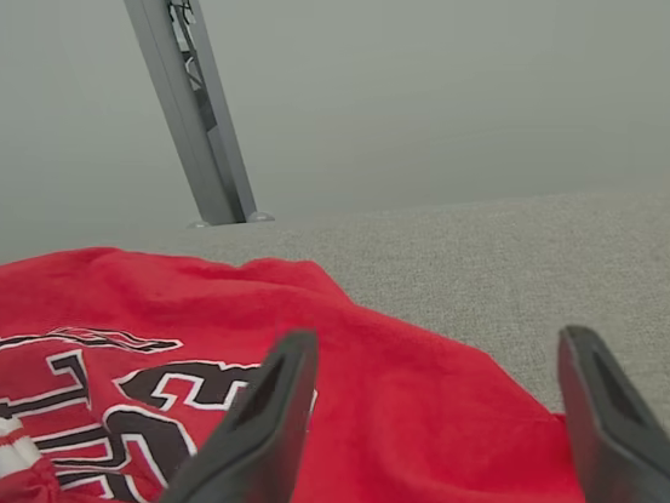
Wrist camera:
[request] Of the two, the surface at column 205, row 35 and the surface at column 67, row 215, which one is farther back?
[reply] The surface at column 67, row 215
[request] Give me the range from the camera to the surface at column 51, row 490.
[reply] About 212 millimeters
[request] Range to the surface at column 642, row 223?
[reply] About 366 millimeters
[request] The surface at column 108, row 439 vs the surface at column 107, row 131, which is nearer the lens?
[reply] The surface at column 108, row 439
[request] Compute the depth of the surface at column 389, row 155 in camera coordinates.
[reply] About 707 millimeters
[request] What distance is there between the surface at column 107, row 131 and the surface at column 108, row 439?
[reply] About 549 millimeters
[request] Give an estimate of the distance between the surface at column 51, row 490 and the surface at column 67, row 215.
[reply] About 635 millimeters
